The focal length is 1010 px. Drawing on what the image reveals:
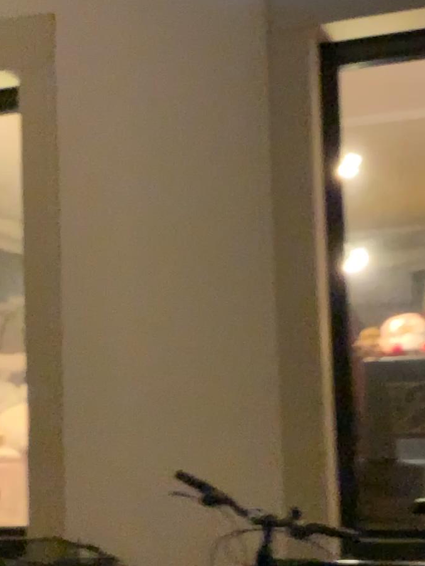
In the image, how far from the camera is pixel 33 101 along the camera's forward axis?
13.1ft

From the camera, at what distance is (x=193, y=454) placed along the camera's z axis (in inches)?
142

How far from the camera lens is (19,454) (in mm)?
4131

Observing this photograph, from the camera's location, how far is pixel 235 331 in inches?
143

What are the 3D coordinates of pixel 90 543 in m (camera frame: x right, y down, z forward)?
(-0.46, 0.97, 3.72)

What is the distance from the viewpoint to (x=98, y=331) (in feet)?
12.4

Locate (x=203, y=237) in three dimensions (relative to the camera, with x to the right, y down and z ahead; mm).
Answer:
(-36, -165, 3704)

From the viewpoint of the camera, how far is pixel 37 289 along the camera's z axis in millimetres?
3912

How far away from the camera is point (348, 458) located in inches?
144

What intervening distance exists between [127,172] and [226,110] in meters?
0.44

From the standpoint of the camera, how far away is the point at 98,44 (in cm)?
392

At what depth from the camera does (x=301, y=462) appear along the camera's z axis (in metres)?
3.49

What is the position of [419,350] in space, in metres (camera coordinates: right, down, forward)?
(0.75, 0.24, 3.65)
